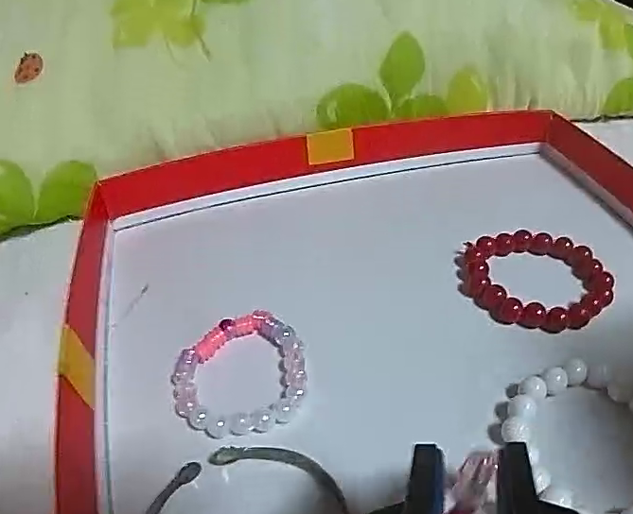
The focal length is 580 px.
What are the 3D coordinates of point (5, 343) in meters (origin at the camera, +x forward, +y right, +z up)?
(0.238, -0.146, -0.035)

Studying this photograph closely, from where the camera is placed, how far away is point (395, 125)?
0.314 metres

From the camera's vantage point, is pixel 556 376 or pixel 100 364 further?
pixel 100 364

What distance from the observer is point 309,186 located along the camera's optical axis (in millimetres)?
306

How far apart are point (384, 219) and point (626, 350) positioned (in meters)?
0.128

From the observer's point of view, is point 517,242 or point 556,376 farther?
point 517,242

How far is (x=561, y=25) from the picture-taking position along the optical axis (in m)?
0.361

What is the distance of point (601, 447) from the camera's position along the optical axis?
0.536ft

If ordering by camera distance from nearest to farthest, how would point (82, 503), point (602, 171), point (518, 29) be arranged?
point (82, 503), point (602, 171), point (518, 29)

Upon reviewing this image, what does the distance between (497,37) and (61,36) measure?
10.74 inches

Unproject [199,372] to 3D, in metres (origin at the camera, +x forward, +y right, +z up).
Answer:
(0.208, -0.044, -0.041)

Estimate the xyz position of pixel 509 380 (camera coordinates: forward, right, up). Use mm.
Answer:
(192, 67, -43)

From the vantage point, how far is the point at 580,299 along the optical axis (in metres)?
0.222

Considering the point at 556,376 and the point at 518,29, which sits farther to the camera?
the point at 518,29

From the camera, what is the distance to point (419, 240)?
0.262 metres

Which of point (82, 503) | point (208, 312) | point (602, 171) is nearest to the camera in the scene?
point (82, 503)

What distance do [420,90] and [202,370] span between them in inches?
8.84

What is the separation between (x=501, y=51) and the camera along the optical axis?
0.353 meters

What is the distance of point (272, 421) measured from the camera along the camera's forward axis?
0.185 metres

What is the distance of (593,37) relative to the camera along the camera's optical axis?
0.369 metres

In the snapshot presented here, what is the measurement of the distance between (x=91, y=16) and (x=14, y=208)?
0.119 meters

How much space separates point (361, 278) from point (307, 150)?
9.5 centimetres

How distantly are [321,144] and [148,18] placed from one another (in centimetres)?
13.5
